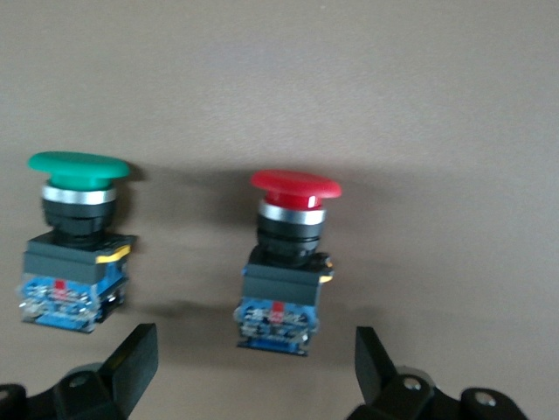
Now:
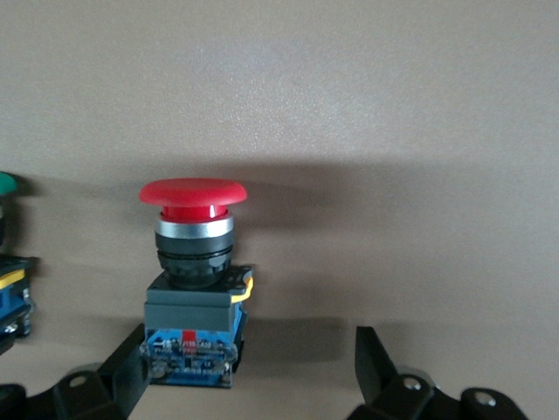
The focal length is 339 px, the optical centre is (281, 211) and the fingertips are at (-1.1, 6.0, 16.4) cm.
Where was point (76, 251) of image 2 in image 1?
[172, 231]
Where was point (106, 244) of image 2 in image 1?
[199, 226]
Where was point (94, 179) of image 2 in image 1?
[194, 168]
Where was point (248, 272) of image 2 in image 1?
[327, 258]
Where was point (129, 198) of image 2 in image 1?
[223, 186]
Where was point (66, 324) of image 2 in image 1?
[157, 296]
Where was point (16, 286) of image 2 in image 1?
[120, 260]
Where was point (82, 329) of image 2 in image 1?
[171, 301]
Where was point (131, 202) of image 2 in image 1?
[224, 190]
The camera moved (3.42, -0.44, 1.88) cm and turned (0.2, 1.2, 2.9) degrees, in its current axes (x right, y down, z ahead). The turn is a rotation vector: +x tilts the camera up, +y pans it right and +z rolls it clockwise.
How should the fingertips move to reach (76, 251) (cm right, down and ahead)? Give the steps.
Match in image 1: (172, 231)
Lens distortion: small
Without the rotation = (172, 231) rotated by (-0.2, -1.2, -2.9) degrees = (165, 238)
Shift in x = 165 - 76 = 89 px
Pixels from centre = 165 - 281 = -116 px
Depth = (focal length × move right - pixels from centre × move ahead) / shift = (339 × 3.42 - (-116) × 1.88) / 89 = (1159.38 - (-218.08)) / 89 = 1377.46 / 89 = 15.5 cm
Right of the camera = (x - centre x) × depth / focal length = (76 - 281) × 15.5 / 339 = -9.4 cm
Down from the camera = (y - centre y) × depth / focal length = (251 - 211) × 15.5 / 339 = 1.8 cm
Offset = (right, down, depth) - fingertips = (-9.4, 1.8, 15.5) - (-1.1, 6.0, 16.4) = (-8.3, -4.2, -0.9) cm
Between the fingers? no
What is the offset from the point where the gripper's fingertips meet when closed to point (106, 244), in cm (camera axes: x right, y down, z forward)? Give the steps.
Match in image 1: (199, 226)
Lens distortion: small
Without the rotation = (199, 226) rotated by (-0.2, -1.2, -2.9) degrees = (192, 232)
Shift in x = 192 - 106 = 86 px
Pixels from centre = 192 - 281 = -89 px
Depth = (focal length × move right - pixels from centre × move ahead) / shift = (339 × 3.42 - (-89) × 1.88) / 86 = (1159.38 - (-167.32)) / 86 = 1326.7 / 86 = 15.4 cm
Right of the camera = (x - centre x) × depth / focal length = (106 - 281) × 15.4 / 339 = -7.9 cm
Down from the camera = (y - centre y) × depth / focal length = (244 - 211) × 15.4 / 339 = 1.5 cm
Offset = (right, down, depth) - fingertips = (-7.9, 1.5, 15.4) - (-1.1, 6.0, 16.4) = (-6.8, -4.5, -1.0) cm
Between the fingers? no
